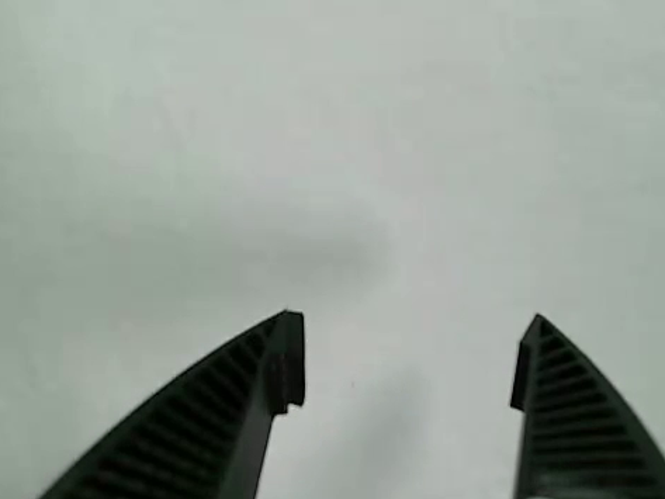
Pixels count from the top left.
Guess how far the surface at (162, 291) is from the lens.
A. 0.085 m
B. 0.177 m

B. 0.177 m

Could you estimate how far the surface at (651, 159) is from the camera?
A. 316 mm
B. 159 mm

B. 159 mm

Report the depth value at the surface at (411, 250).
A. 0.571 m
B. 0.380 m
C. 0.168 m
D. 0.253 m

C. 0.168 m

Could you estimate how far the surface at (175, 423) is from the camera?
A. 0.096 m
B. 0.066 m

A. 0.096 m

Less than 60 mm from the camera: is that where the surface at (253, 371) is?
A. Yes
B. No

B. No

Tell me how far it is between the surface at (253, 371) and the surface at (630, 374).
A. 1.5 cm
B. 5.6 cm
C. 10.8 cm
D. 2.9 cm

C. 10.8 cm

